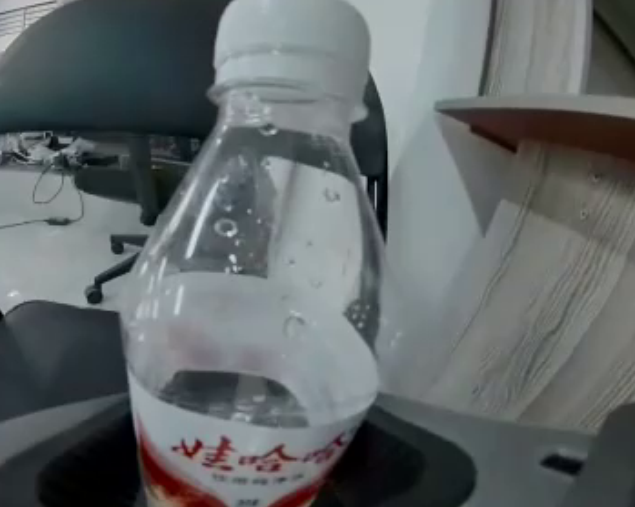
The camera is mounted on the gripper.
### depth of the spot at <37, 315> relative to the spot at <0, 402>, how much more
Report lengths in cm. Reply in plain English.
Depth difference is 9.6 cm.

### What depth does the camera see the spot at <470, 309> at? Report lengths in cm. Reply in plain English.
31.4 cm.

### Along the optical axis, what's the offset from the spot at <70, 355> to the spot at <437, 128>? Report lengths in cm. Reply in plain English.
12.4 cm, approximately.

